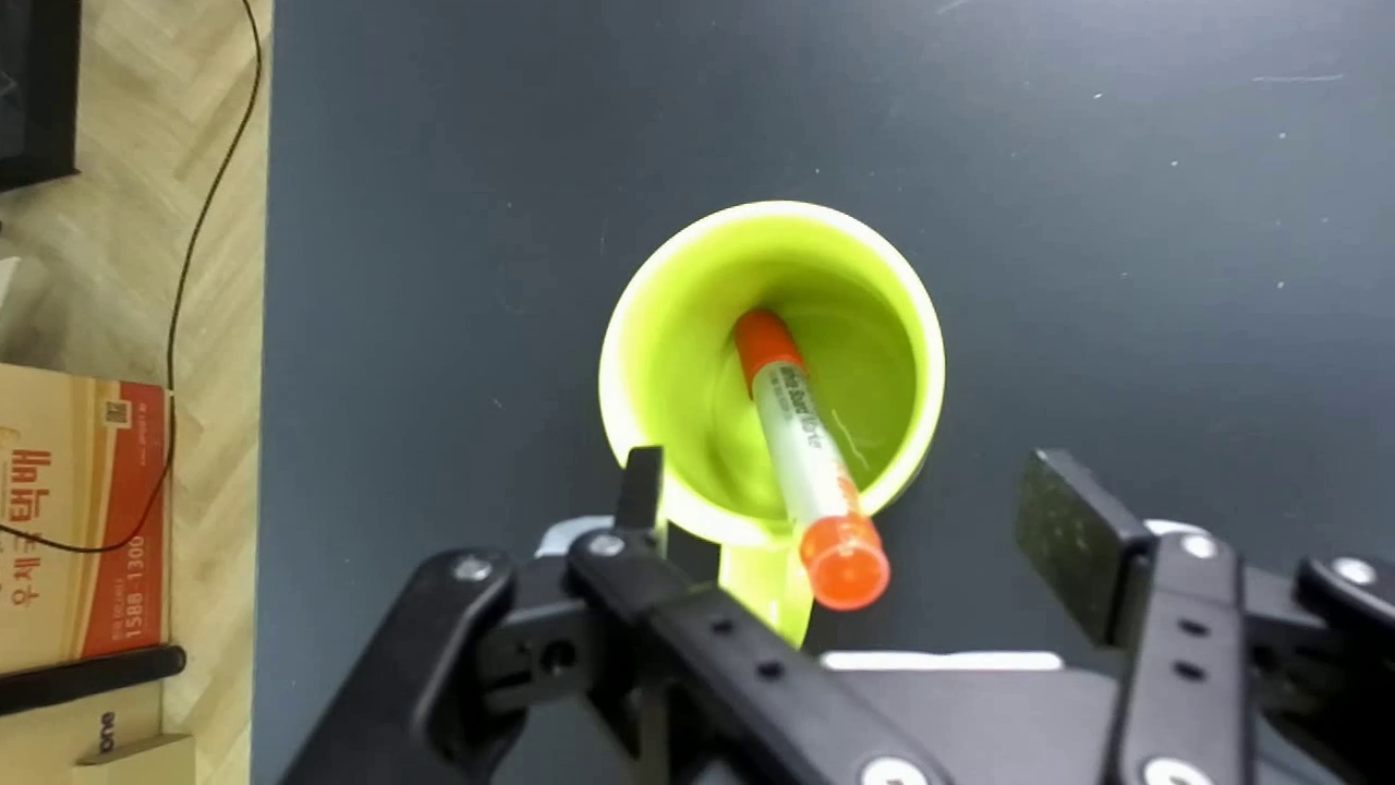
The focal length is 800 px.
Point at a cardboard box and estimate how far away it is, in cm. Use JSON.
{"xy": [76, 523], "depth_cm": 116.4}
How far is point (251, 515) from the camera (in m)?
1.265
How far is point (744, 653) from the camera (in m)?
0.089
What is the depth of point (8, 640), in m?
1.067
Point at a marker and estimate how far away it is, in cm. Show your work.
Location: (801, 436)
Endpoints: (775, 471), (838, 447)
Span in pixels = √((838 − 775)² + (471 − 447)²) = 67 px
Real span ≈ 1.6 cm
Distance from the camera = focal length × real span / span in pixels = 800 × 1.6 / 67 = 19.1 cm
